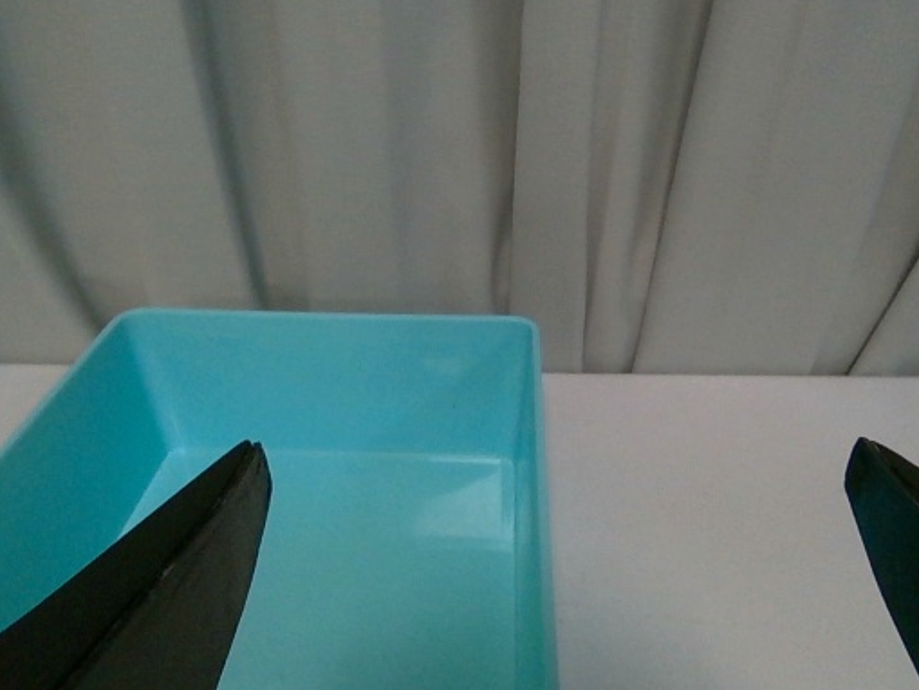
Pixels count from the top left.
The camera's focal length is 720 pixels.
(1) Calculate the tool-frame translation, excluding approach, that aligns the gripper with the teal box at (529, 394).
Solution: Right by 1.7 centimeters, down by 16.4 centimeters
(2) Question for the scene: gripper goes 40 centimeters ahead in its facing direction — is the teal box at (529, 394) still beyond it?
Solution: No
